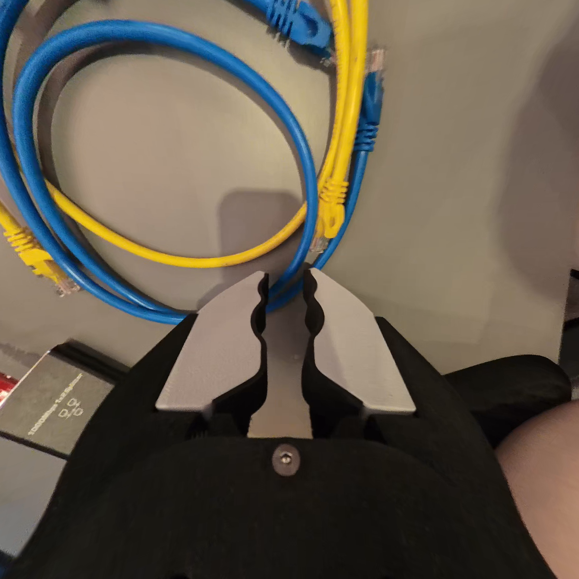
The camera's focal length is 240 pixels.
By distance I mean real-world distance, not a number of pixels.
How far apart, point to point, are the spot at 249,71 and the spot at 200,295? Round it.
12 centimeters

Tell me how far into the scene the spot at 435,151 sits, measured from the camera. Round it.
13 centimeters

which is deeper the spot at 295,275 or the spot at 253,305
the spot at 295,275

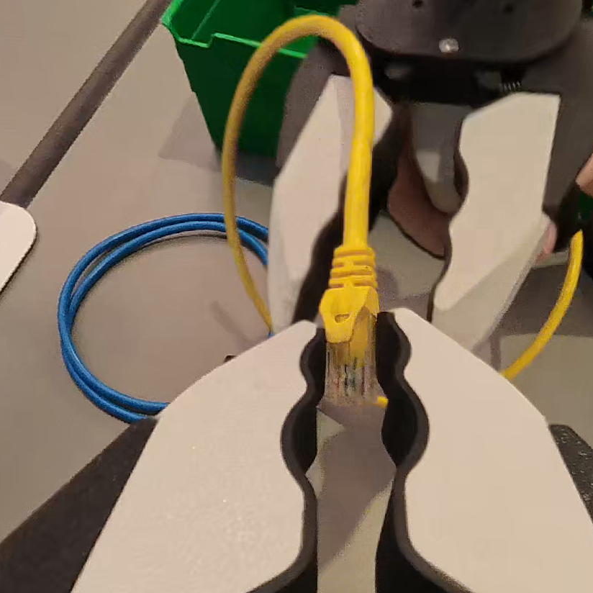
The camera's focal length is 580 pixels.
How far apart, point to point, are the spot at 355,372 and the spot at 373,50? Round it.
12 centimeters

Tell me how far into the scene the spot at 331,475 sits, measured from the camera. Round it.
32 centimeters

which is deeper the spot at 458,547 or the spot at 11,109
the spot at 11,109

